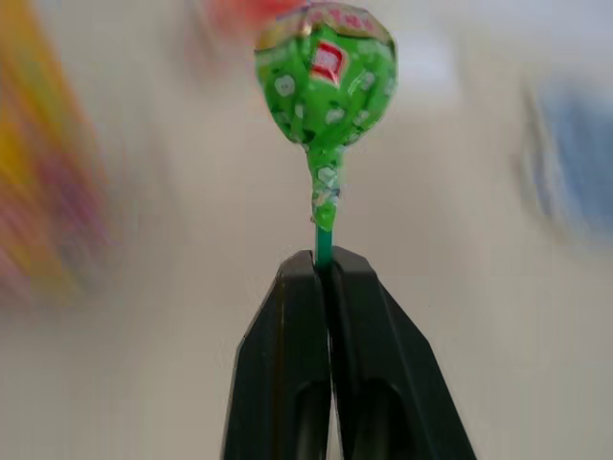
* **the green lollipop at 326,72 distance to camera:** 89mm.
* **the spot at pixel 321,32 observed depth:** 88mm.
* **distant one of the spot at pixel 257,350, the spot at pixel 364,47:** The spot at pixel 364,47.
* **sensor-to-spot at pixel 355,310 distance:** 68mm.
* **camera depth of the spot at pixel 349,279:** 75mm.
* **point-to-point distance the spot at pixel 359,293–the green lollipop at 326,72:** 53mm.
